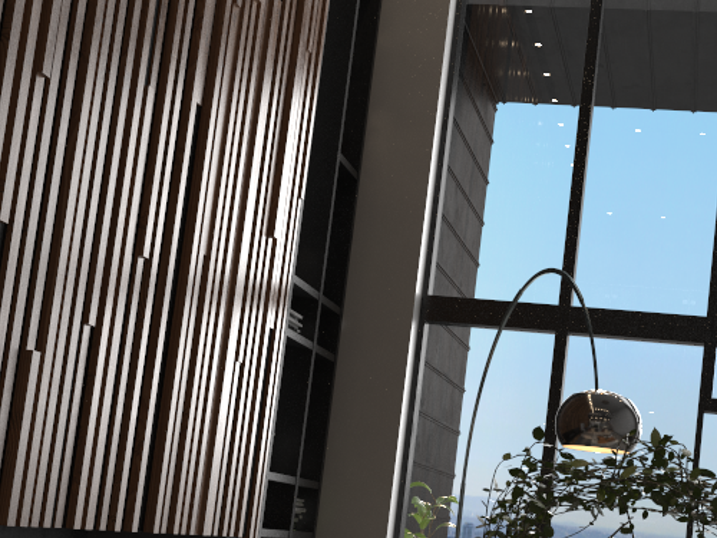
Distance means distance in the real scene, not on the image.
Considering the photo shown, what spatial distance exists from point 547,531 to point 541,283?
6.20 metres

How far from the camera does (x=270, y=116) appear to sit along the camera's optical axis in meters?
5.61

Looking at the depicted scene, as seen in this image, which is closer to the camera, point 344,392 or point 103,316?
point 103,316

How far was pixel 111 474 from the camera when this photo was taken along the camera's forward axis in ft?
14.2

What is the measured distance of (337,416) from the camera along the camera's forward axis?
731cm

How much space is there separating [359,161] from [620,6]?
6.07 ft

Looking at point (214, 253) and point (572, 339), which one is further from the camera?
point (572, 339)

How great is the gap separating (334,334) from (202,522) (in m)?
2.43

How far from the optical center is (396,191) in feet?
24.7

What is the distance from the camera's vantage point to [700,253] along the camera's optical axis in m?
7.26

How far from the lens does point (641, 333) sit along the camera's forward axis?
713 cm

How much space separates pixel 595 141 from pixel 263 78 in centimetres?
278

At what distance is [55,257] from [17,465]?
0.64m

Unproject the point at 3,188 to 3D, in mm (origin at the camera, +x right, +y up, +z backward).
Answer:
(-974, 214, -3600)

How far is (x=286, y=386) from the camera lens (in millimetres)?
6919

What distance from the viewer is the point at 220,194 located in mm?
5080

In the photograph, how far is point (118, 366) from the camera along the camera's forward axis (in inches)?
172

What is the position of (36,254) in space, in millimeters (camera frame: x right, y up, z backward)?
(-946, 36, -3821)

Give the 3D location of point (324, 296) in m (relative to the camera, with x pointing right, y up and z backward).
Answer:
(-0.20, -0.17, -7.45)

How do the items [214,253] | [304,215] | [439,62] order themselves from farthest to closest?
[439,62] > [304,215] > [214,253]

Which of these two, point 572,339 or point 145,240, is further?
point 572,339

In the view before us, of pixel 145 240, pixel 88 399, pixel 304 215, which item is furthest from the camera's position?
pixel 304 215

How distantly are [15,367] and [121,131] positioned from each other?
3.10ft
